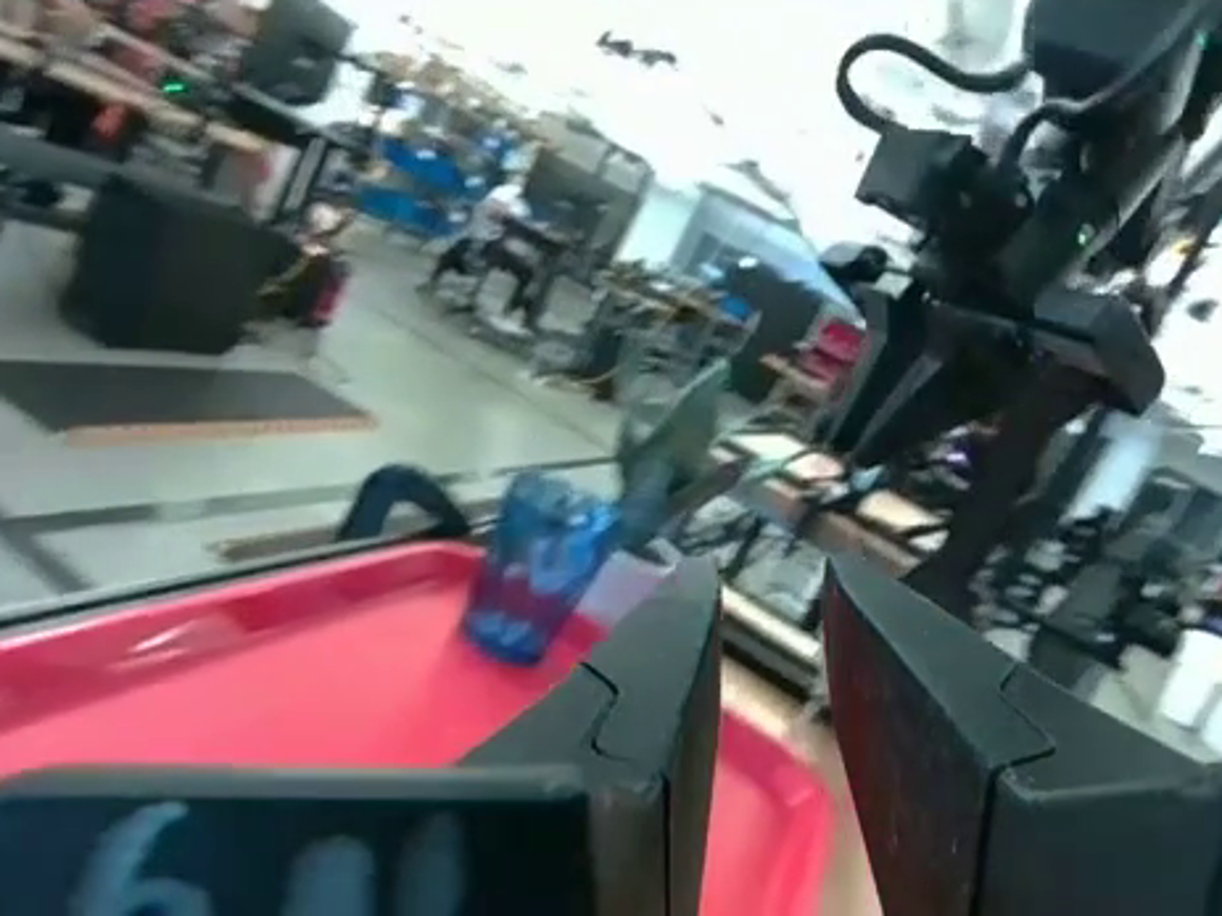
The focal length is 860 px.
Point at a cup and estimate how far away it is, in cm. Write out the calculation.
Pixel: (558, 531)
Edges: (493, 655), (576, 490)
Size in the image = sqrt((576 - 493)^2 + (655 - 490)^2) = 185 px
Real size ≈ 12.5 cm
Depth = focal length * real size / size in the image = 860 * 12.5 / 185 = 58.1 cm
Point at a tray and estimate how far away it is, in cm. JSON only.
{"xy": [307, 666], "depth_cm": 47.4}
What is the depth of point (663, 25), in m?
5.26
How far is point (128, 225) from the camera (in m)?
3.10
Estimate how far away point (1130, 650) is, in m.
1.73
